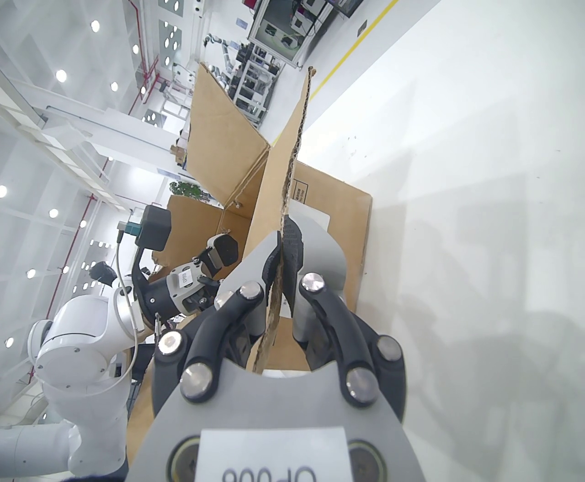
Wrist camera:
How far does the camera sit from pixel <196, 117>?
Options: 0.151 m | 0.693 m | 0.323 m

0.323 m

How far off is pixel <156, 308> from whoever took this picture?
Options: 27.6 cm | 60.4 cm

27.6 cm

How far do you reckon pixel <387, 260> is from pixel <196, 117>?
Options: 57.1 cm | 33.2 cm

33.2 cm

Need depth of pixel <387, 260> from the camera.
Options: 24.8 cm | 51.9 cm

24.8 cm

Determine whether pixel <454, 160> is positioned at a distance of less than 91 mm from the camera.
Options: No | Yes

No

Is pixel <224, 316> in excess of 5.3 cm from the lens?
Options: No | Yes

Yes

